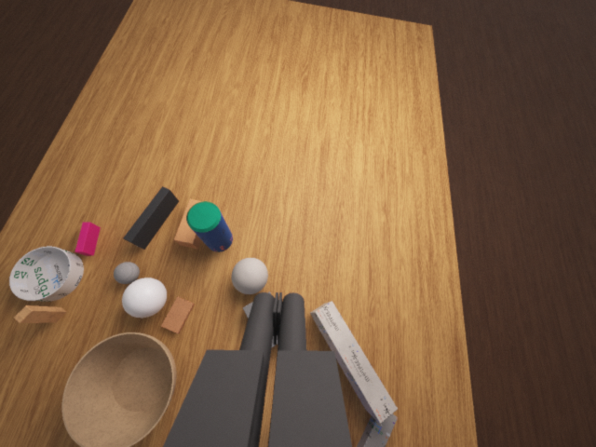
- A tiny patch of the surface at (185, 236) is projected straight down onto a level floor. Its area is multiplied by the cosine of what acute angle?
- 0°
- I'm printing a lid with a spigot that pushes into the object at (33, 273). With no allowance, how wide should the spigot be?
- 3.6 inches
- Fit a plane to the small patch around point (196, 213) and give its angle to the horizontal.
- 0°
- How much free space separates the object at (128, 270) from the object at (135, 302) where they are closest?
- 0.5 inches
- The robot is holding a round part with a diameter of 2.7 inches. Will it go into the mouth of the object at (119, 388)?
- yes
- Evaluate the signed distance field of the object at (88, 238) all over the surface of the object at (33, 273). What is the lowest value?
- 0.4 inches
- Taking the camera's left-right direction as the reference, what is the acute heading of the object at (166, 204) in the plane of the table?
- 66°
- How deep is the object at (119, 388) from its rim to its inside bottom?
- 2.6 inches
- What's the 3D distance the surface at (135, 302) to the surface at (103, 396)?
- 6.0 inches
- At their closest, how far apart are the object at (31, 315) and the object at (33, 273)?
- 0.6 inches
